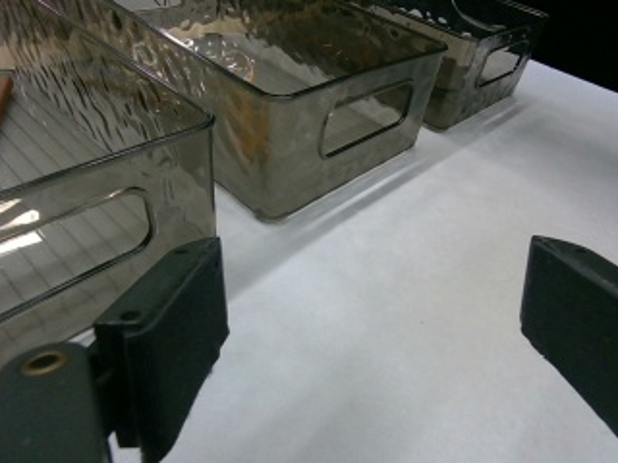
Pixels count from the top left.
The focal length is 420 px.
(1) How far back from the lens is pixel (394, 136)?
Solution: Approximately 283 mm.
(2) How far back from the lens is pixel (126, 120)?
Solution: Approximately 227 mm.
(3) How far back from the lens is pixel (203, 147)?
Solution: Approximately 168 mm.
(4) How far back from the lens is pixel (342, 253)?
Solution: Approximately 228 mm.
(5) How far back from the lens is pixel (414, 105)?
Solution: Approximately 277 mm.
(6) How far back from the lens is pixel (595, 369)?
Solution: Approximately 75 mm.
